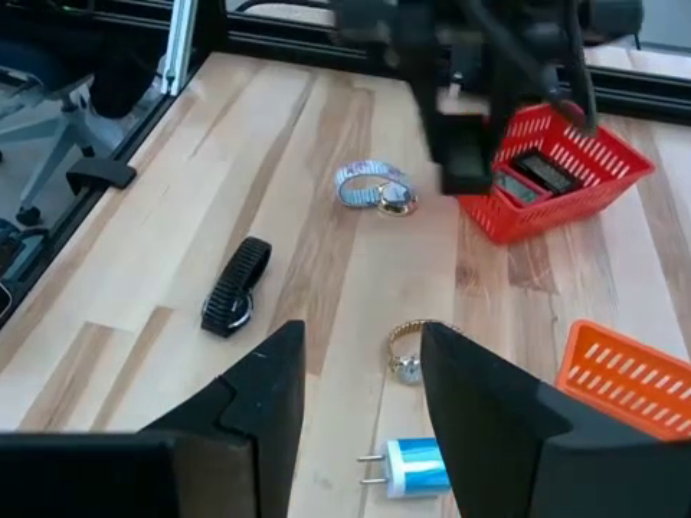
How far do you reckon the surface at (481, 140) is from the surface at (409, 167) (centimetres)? 15.5
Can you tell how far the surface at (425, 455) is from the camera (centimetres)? 26.7
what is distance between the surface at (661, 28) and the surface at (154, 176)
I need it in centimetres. 342.8
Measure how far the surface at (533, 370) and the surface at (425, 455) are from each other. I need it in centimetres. 12.0
